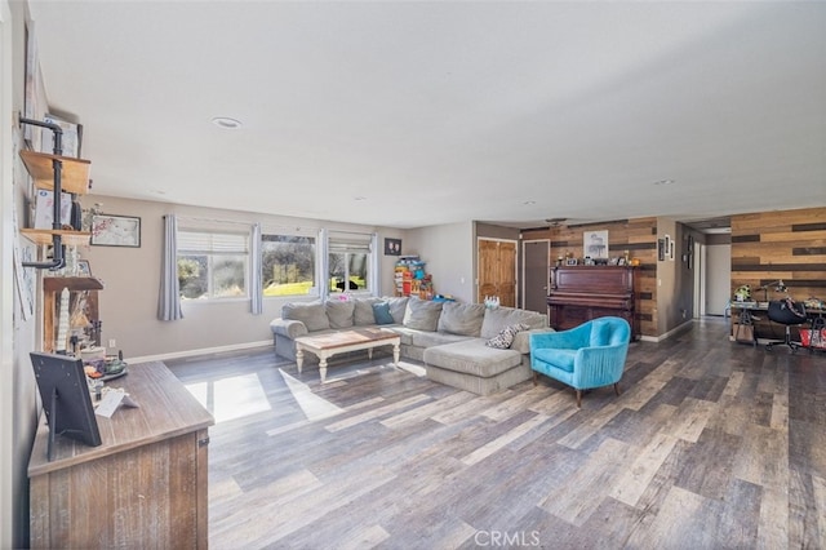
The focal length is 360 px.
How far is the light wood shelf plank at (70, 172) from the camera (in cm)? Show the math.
Endpoints: (19, 155), (91, 167)
True size ≈ 29.6 cm
Size in pixels = √((91 - 19)² + (167 - 155)²) = 73 px
Distance from the camera = focal length × true size / size in pixels = 360 × 29.6 / 73 = 146.0 cm
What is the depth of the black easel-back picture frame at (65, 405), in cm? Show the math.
Endpoints: (30, 352), (50, 460)
True size ≈ 39.3 cm
Size in pixels = √((50 - 30)² + (460 - 352)²) = 110 px
Distance from the camera = focal length × true size / size in pixels = 360 × 39.3 / 110 = 128.6 cm
